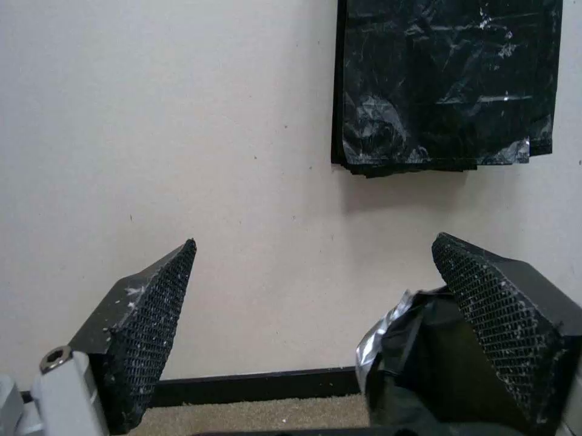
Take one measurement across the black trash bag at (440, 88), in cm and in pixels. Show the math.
Physical size: about 34.8 cm
Opposite edges: (334, 88), (556, 88)
Apparent size = 556 - 334 = 222 px
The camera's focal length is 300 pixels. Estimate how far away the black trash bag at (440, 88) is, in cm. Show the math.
Depth = focal length * physical size / apparent size = 300 * 34.8 / 222 = 47.0 cm
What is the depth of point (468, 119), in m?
0.470
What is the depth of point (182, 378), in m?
0.671
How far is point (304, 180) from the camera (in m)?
0.579
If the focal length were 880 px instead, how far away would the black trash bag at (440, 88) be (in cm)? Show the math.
Depth = focal length * physical size / apparent size = 880 * 34.8 / 222 = 137.9 cm
